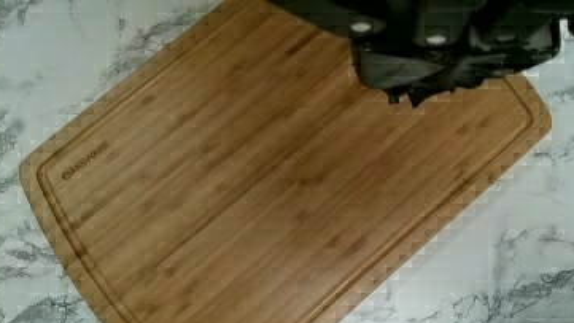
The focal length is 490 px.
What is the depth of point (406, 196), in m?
0.429
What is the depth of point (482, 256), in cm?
43.2
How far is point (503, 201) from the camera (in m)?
0.440
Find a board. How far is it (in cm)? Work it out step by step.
Location: (258, 207)
Opposite edges: (172, 43), (382, 280)
Size in the image = √((382 - 172)² + (280 - 43)²) = 317 px
True size ≈ 29.7 cm
Depth = focal length · true size / size in the image = 490 · 29.7 / 317 = 45.9 cm
